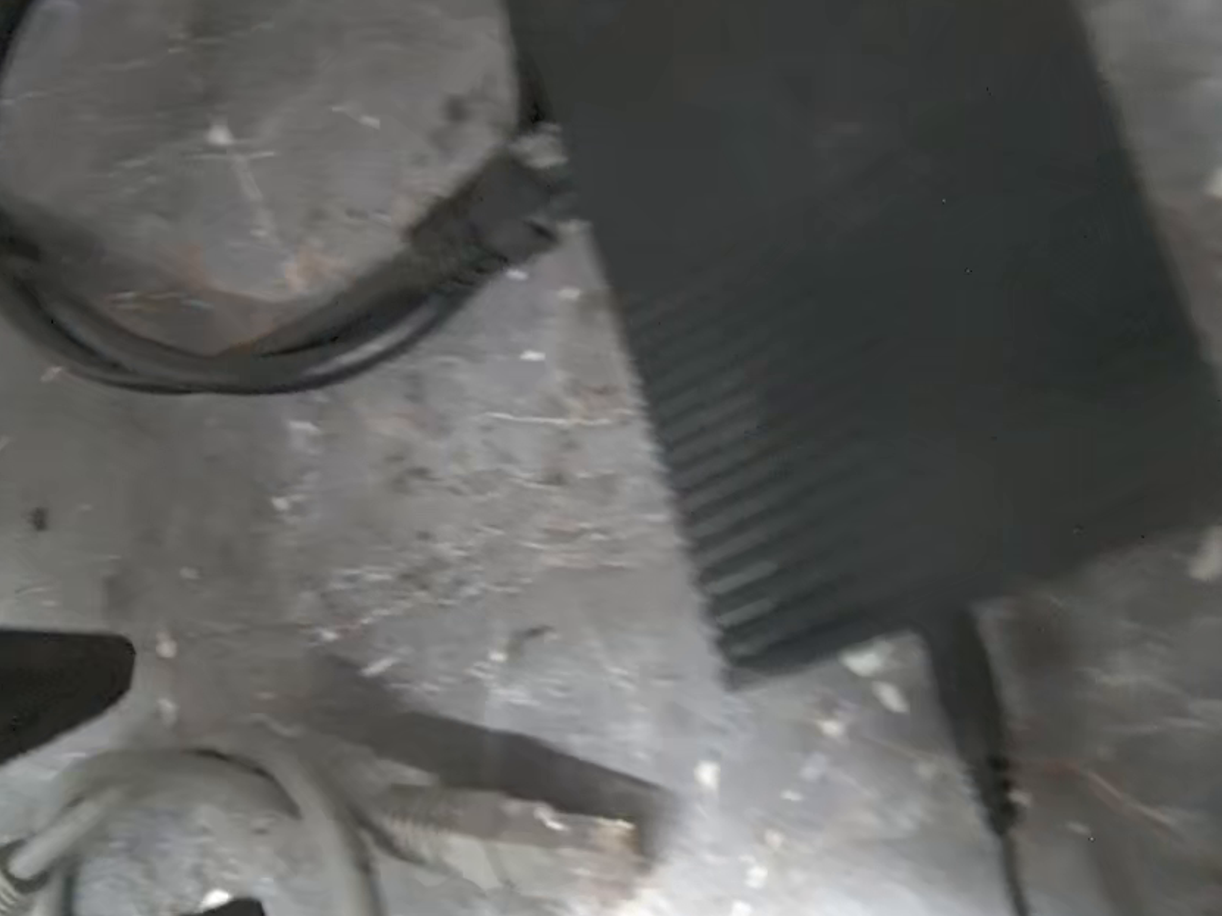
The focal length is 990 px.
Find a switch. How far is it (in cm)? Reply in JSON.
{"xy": [856, 136], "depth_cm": 12.0}
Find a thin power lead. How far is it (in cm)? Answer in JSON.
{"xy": [985, 731], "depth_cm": 12.5}
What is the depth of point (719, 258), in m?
0.126
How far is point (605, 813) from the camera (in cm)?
16.3
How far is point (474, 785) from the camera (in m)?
0.172
